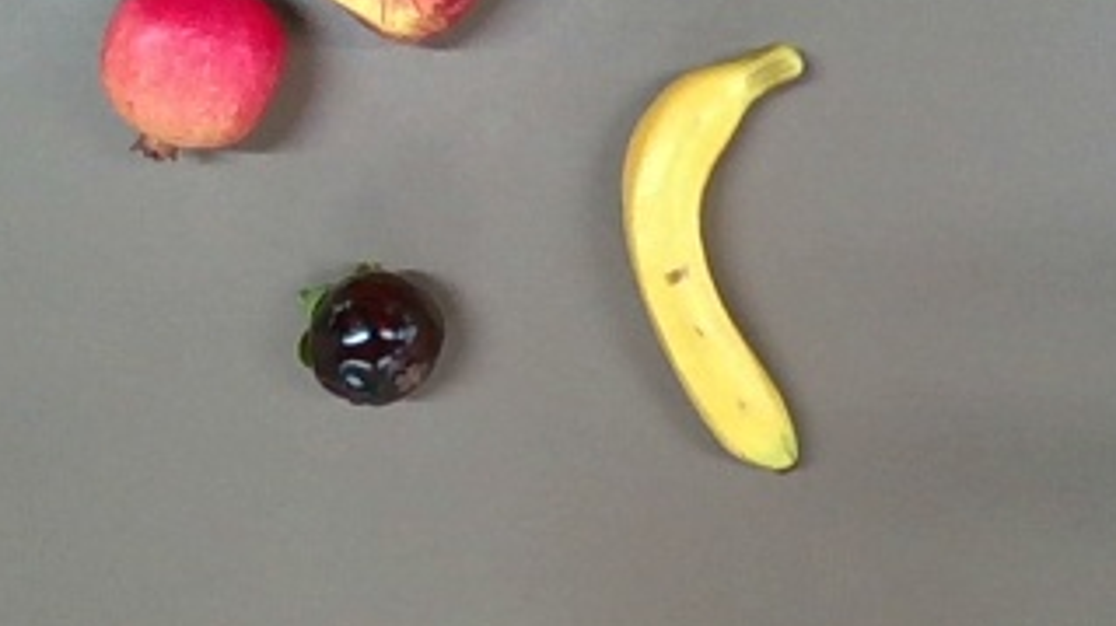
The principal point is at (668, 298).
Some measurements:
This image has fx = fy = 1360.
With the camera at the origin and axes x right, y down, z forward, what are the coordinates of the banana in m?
(0.011, -0.078, 0.587)

